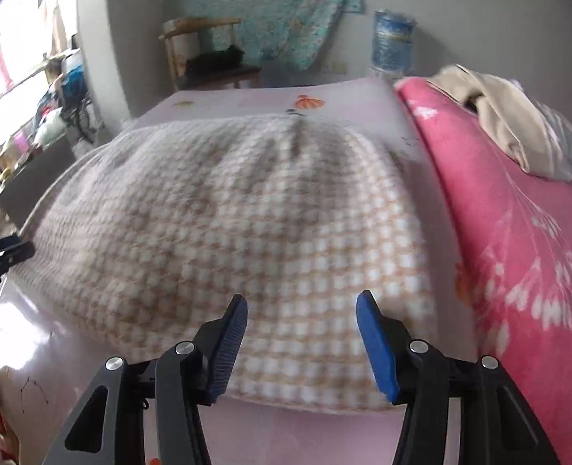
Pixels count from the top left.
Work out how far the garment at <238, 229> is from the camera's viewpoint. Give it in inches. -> 6.9 in.
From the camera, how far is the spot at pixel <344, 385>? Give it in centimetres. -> 11.1 cm.
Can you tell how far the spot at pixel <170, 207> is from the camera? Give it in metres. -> 0.187 m.
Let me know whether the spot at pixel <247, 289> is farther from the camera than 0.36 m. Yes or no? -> No.
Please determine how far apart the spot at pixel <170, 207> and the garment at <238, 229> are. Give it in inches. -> 2.5 in.
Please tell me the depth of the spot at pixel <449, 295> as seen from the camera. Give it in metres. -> 0.152 m.
